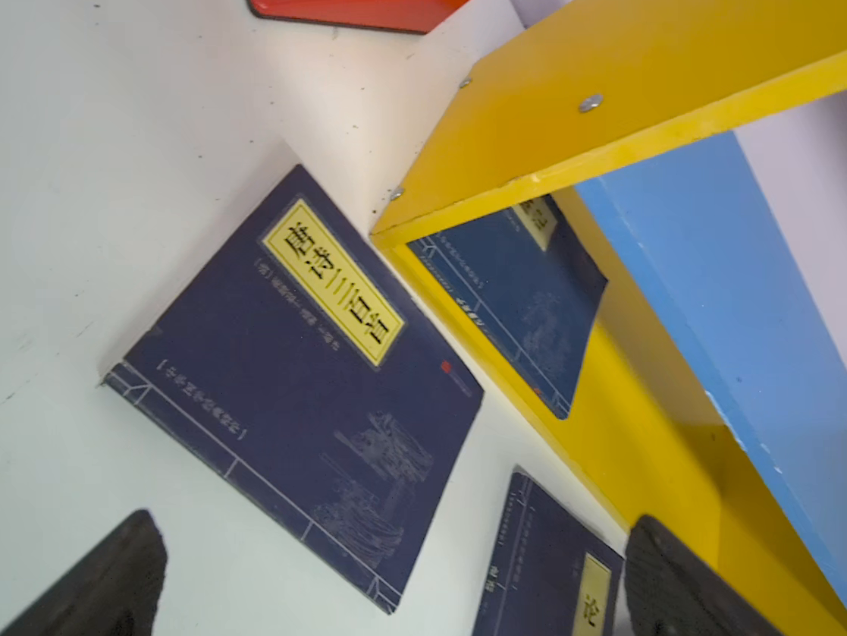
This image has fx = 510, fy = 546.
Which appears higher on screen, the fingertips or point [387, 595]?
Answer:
The fingertips are higher in the image.
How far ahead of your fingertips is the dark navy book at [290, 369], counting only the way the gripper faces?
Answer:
15 centimeters ahead.
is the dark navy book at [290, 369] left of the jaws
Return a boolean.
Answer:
true
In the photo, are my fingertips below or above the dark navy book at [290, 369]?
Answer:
In the photo, the fingertips are below the dark navy book at [290, 369].
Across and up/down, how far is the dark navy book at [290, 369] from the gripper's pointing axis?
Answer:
Shift 5 centimeters to the left and 8 centimeters down.
